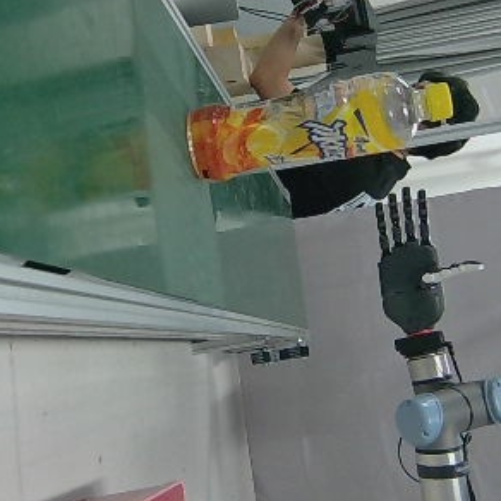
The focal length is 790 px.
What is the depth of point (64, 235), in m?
0.343
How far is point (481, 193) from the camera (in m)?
1.823
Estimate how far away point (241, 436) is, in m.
1.725
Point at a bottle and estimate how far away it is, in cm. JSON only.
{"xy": [362, 115], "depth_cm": 68.4}
